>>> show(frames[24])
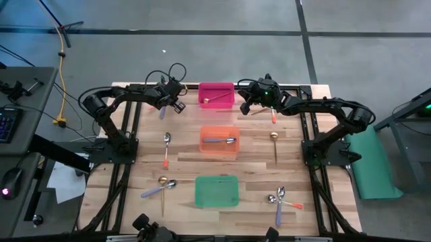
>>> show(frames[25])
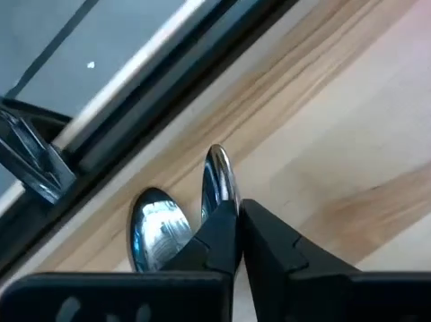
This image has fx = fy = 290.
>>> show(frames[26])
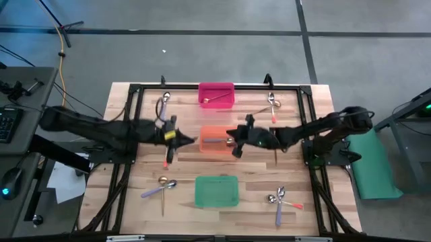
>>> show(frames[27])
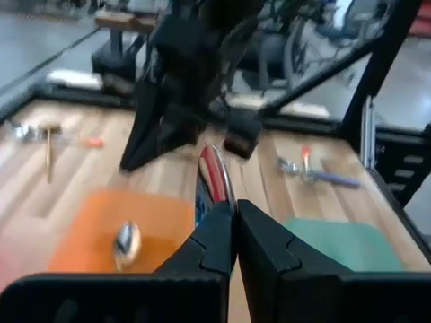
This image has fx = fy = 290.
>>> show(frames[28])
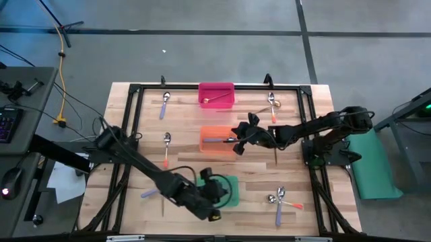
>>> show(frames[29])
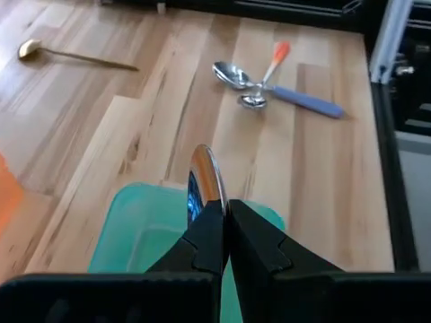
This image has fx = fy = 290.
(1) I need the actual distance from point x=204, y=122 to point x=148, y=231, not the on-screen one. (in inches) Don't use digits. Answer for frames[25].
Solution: two inches
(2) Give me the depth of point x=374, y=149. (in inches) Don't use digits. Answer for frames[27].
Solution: twenty-five inches
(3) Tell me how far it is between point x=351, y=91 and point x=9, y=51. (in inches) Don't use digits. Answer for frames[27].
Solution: one hundred forty-nine inches
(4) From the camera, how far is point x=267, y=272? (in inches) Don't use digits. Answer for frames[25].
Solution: three inches
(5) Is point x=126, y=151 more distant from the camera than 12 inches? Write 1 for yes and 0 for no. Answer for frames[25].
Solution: 0
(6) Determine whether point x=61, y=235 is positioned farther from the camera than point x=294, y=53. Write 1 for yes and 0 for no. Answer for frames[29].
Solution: 0
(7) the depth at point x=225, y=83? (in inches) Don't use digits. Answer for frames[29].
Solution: fifteen inches
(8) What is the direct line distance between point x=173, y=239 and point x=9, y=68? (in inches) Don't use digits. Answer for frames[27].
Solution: one hundred thirty-one inches
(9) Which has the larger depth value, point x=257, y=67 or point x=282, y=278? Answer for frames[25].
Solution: point x=257, y=67
